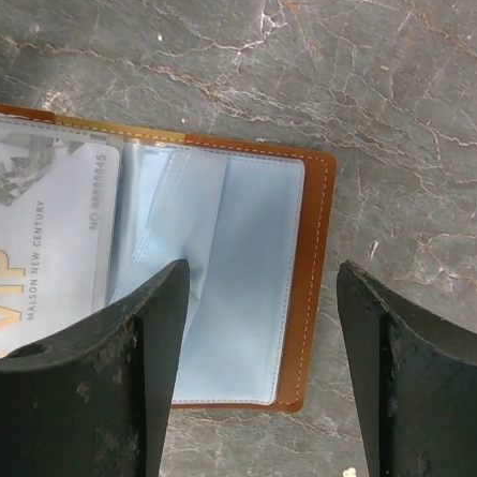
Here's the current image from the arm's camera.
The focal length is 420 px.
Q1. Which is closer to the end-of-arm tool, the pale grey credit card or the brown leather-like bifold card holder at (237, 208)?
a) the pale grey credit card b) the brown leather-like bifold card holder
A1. b

